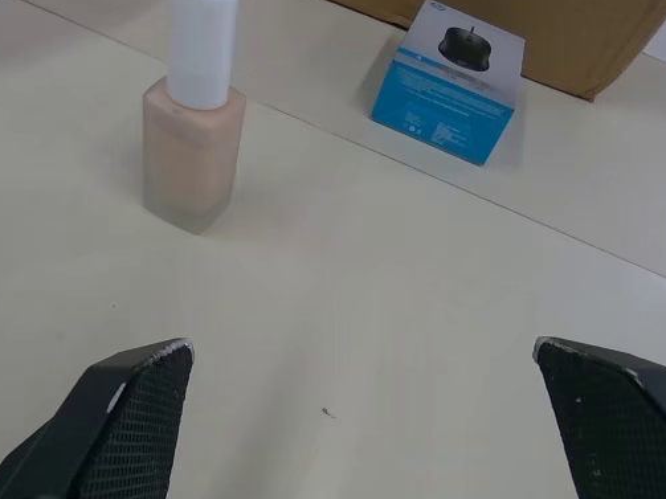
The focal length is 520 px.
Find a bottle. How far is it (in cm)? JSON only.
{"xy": [192, 106], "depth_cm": 20.6}
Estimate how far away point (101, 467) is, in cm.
6.3
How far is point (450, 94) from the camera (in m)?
0.322
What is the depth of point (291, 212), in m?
0.274
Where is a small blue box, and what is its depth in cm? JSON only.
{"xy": [448, 95], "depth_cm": 32.3}
